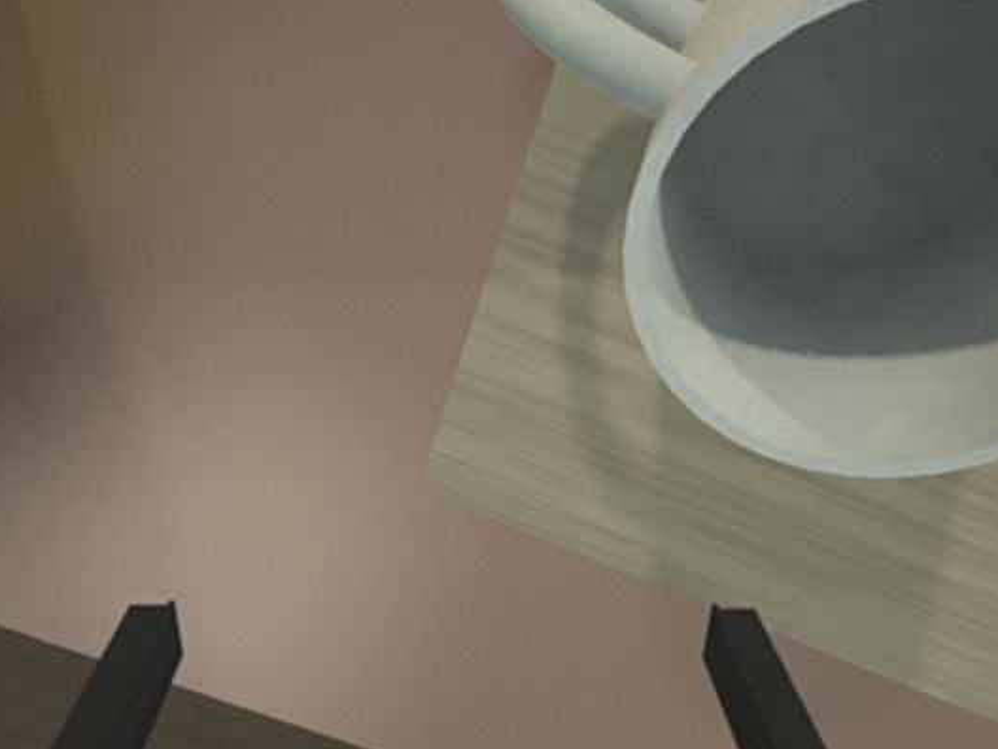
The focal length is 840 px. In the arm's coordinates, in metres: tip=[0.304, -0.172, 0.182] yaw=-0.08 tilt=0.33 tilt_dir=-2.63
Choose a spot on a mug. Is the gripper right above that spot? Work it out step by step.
Mug: pixel (845, 199)
Spot straight below the gripper: (583, 260)
Error right in the image ≈ 0.060 m
Error up in the image ≈ 0.026 m
Image right, in the arm's axes = (cos(yaw), sin(yaw)) = (cos(-0.08), sin(-0.08)) = (0.997, -0.080)
Image up, in the arm's axes = (-sin(yaw), cos(yaw)) = (0.080, 0.997)
Move = error right × image right + error up × image up = 0.060 × (0.997, -0.080) + 0.026 × (0.080, 0.997) = (0.062, 0.021) m
Target = tip + move = (0.304, -0.172) + (0.062, 0.021) = (0.366, -0.151) m
Length of the move = √(0.062² + 0.021²) = 0.065 m
Lined up (within 0.02 m)? 0.065 ≥ 0.02, so no
